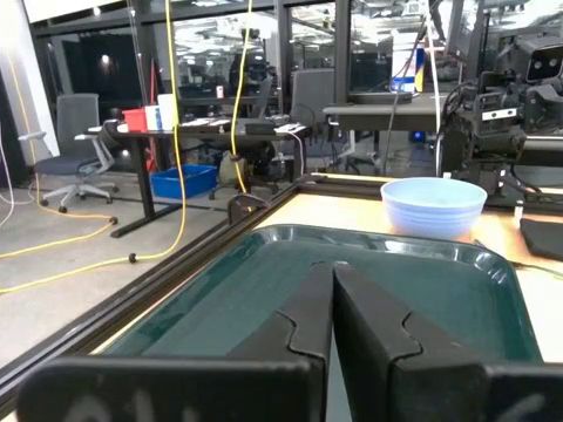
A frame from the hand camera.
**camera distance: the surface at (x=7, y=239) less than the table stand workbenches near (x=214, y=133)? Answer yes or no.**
No.

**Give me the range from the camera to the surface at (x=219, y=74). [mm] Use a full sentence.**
The camera is separated from the surface at (x=219, y=74) by 4746 mm.

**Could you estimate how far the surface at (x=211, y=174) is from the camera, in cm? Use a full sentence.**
The surface at (x=211, y=174) has a depth from the camera of 421.8 cm.

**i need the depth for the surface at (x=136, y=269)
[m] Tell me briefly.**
The surface at (x=136, y=269) sits 2.808 m from the camera.

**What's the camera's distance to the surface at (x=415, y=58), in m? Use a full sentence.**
The camera sees the surface at (x=415, y=58) at a depth of 1.387 m.

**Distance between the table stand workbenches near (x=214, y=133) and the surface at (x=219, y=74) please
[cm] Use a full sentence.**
The real-world distance between the table stand workbenches near (x=214, y=133) and the surface at (x=219, y=74) is approximately 250.8 cm.

